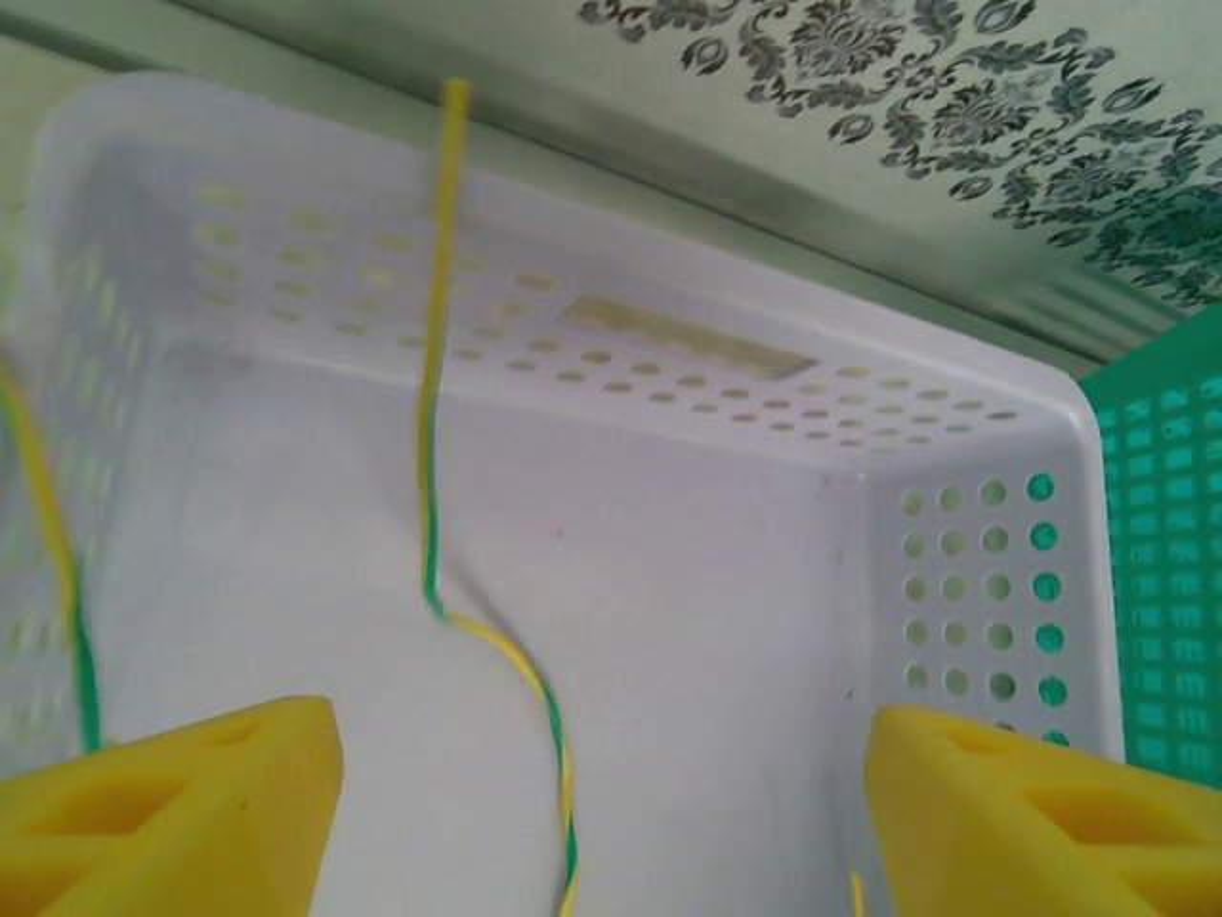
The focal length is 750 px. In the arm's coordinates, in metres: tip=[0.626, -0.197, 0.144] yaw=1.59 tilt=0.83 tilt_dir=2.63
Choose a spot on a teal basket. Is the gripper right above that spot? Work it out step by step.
Teal basket: at (1156, 400)
Where the gripper would land: (383, 688)
Gap right in the image: about 0.239 m
Gap up in the image: about 0.095 m
Image right, in the arm's axes = (cos(yaw), sin(yaw)) = (cos(1.59), sin(1.59)) = (-0.019, 1.000)
Image up, in the arm's axes = (-sin(yaw), cos(yaw)) = (-1.000, -0.019)
Move = gap right * image right + gap up * image up = 0.239 * (-0.019, 1.000) + 0.095 * (-1.000, -0.019) = (-0.100, 0.237) m
New position = tip + move = (0.626, -0.197) + (-0.100, 0.237) = (0.526, 0.040) m
Length of the move = sqrt((-0.100)^2 + 0.237^2) = 0.257 m
Lined up (within 0.02 m)? 0.257 >= 0.02, so no
